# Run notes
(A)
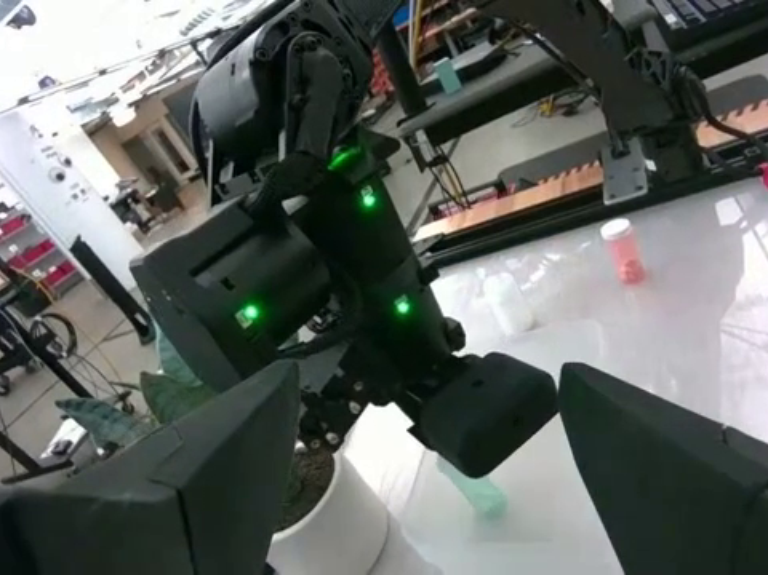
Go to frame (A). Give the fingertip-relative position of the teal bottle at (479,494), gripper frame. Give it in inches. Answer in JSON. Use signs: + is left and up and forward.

{"left_in": -2.1, "up_in": -7.9, "forward_in": 7.7}

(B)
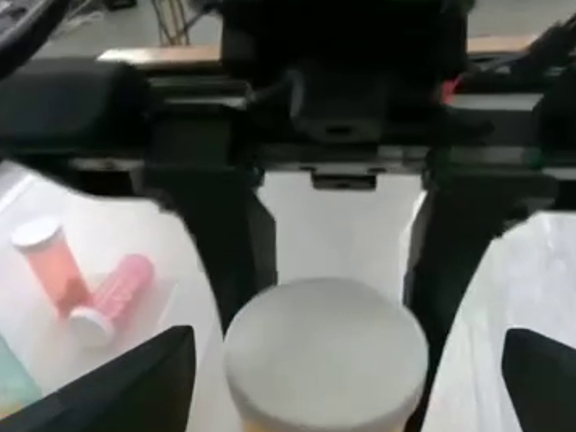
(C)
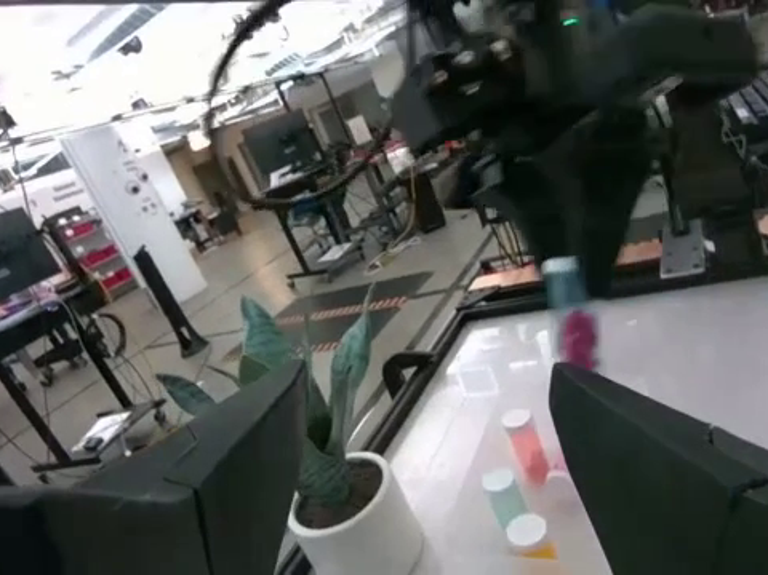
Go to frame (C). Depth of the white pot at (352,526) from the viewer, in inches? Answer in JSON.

{"answer_in": 15.0}

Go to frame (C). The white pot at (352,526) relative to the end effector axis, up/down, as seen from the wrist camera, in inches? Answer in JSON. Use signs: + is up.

{"up_in": -9.3}

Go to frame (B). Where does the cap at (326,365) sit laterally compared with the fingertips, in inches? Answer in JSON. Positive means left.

{"left_in": 0.2}

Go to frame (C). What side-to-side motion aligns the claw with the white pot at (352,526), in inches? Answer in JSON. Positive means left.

{"left_in": 1.4}

